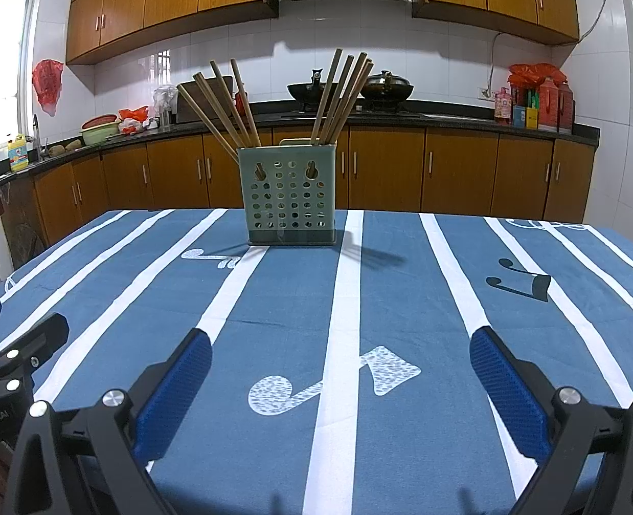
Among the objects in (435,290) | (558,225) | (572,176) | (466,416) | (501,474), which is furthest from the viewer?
(572,176)

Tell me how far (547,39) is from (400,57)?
1.134 meters

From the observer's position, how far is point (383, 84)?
1.479m

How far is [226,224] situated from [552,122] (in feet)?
6.576

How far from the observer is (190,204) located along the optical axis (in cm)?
166.2

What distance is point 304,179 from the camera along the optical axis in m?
0.407

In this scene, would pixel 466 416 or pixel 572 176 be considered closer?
pixel 466 416

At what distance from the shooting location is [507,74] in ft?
5.339

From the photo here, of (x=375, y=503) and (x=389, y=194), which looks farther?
(x=389, y=194)

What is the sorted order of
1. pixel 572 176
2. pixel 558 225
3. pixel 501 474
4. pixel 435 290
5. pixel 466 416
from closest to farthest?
pixel 501 474 < pixel 466 416 < pixel 435 290 < pixel 558 225 < pixel 572 176

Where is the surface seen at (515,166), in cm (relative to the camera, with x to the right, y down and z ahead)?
(107.3, -49.1, 140.8)

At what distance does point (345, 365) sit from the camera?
247 millimetres

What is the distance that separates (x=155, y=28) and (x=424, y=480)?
91.62 inches

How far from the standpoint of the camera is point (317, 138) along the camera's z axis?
38.3 cm

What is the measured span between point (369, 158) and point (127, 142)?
1.391m

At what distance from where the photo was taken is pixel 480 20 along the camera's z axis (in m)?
1.365

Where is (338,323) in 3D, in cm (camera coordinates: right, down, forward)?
(2.0, 6.3, 29.5)

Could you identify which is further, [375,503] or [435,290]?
[435,290]

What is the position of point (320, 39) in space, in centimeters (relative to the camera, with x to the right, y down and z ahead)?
(0.1, -140.5, 168.0)

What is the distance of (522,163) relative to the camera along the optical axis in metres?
1.395

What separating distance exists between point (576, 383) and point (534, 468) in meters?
0.100

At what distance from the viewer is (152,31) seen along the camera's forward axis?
146.7cm

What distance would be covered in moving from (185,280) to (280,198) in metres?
0.168
